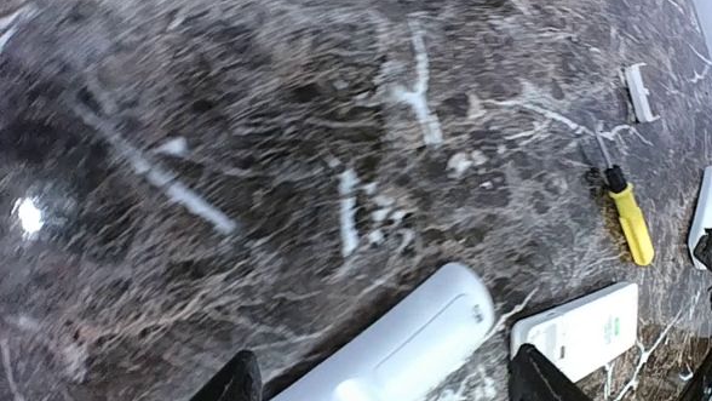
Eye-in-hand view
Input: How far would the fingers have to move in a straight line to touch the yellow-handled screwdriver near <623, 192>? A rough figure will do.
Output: 0.26m
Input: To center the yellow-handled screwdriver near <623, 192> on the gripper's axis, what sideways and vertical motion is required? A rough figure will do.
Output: right by 0.18m / down by 0.06m
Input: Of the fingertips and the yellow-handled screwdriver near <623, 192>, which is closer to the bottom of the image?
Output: the fingertips
